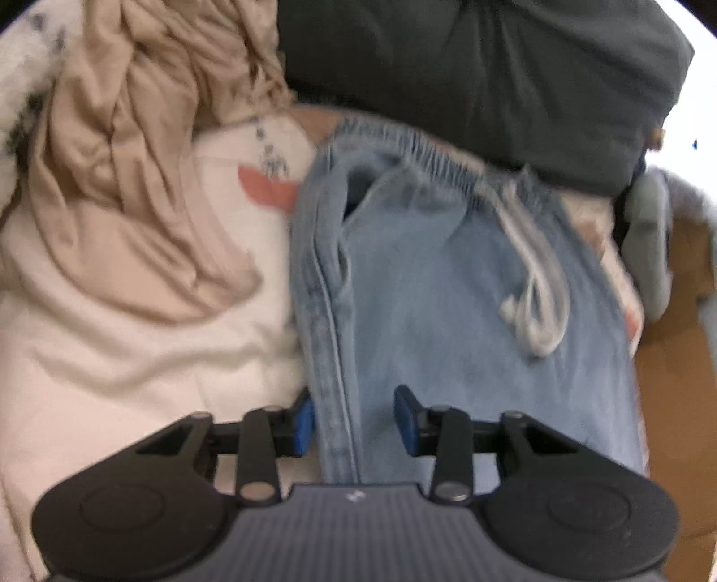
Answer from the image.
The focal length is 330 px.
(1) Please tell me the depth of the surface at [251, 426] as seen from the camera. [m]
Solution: 0.084 m
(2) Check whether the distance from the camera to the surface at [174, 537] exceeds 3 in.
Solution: No
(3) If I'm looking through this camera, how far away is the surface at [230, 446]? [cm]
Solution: 8.7 cm
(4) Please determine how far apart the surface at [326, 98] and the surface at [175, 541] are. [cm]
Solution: 28.5 cm
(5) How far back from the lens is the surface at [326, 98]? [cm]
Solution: 23.5 cm
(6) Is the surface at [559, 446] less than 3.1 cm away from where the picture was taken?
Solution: No
